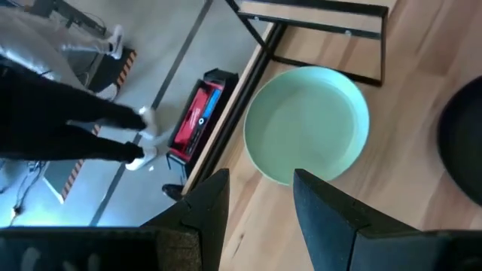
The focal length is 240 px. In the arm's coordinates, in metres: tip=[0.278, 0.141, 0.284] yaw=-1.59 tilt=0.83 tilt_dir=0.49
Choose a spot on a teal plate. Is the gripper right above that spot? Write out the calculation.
Teal plate: pixel (306, 121)
Where the gripper would land: (345, 212)
Offset right in the picture ≈ -0.041 m
Offset up in the picture ≈ 0.149 m
Picture right, in the arm's axes = (cos(yaw), sin(yaw)) = (cos(-1.59), sin(-1.59)) = (-0.019, -1.000)
Picture up, in the arm's axes = (-sin(yaw), cos(yaw)) = (1.000, -0.019)
Move = offset right × picture right + offset up × picture up = -0.041 × (-0.019, -1.000) + 0.149 × (1.000, -0.019) = (0.150, 0.038) m
Target = tip + move = (0.278, 0.141) + (0.150, 0.038) = (0.428, 0.179) m
Length of the move = √(0.150² + 0.038²) = 0.155 m
Lined up (within 0.02 m)? 0.155 ≥ 0.02, so no
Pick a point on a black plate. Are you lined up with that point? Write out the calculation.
Black plate: pixel (459, 138)
Where the gripper would land: (345, 212)
Offset right in the picture ≈ 0.150 m
Offset up in the picture ≈ 0.086 m
Picture right, in the arm's axes = (cos(yaw), sin(yaw)) = (cos(-1.59), sin(-1.59)) = (-0.019, -1.000)
Picture up, in the arm's axes = (-sin(yaw), cos(yaw)) = (1.000, -0.019)
Move = offset right × picture right + offset up × picture up = 0.150 × (-0.019, -1.000) + 0.086 × (1.000, -0.019) = (0.083, -0.152) m
Target = tip + move = (0.278, 0.141) + (0.083, -0.152) = (0.361, -0.011) m
Length of the move = √(0.083² + (-0.152)²) = 0.173 m
Lined up (within 0.02 m)? 0.173 ≥ 0.02, so no
